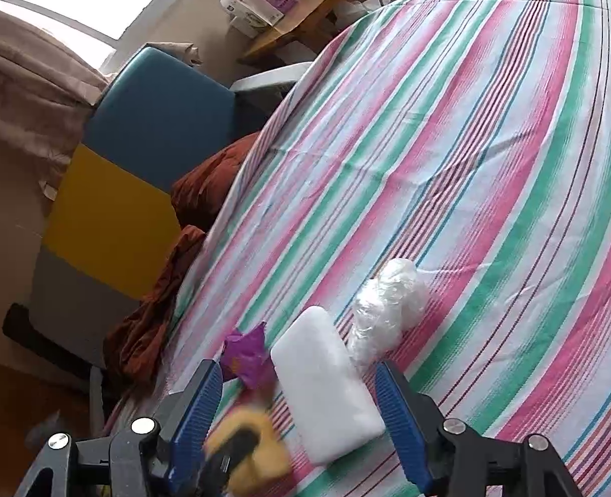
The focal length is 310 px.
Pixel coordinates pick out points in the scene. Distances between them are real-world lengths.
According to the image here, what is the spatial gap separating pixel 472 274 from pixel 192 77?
37.21 inches

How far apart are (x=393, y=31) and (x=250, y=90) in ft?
1.613

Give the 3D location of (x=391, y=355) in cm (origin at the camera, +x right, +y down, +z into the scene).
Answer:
(5.5, 6.6, 18.1)

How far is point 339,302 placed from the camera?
0.234m

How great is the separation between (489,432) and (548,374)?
0.042 metres

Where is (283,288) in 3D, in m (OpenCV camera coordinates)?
(-0.021, 0.038, 0.289)

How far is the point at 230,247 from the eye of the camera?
39.4cm

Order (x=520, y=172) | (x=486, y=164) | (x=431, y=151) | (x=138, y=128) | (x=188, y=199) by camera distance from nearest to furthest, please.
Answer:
(x=520, y=172), (x=486, y=164), (x=431, y=151), (x=188, y=199), (x=138, y=128)

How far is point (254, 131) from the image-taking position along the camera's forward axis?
35.68 inches

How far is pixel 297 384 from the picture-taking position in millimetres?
193

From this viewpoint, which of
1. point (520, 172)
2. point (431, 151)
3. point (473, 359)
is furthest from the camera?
point (431, 151)

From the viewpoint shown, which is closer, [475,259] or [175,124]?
[475,259]

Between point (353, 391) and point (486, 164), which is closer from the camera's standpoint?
point (353, 391)

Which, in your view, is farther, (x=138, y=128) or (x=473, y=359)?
(x=138, y=128)

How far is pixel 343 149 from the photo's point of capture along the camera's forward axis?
31.4 centimetres

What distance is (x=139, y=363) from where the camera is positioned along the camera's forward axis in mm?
386

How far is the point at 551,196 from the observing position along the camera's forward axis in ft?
0.473

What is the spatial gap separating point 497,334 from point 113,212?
1.001 m

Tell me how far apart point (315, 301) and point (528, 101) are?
0.248m

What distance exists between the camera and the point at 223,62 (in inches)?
41.70

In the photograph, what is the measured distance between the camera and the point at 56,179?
87.3 centimetres

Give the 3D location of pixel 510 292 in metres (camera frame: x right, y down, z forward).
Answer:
(0.115, 0.021, 0.144)

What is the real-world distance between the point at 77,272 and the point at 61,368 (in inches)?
21.75
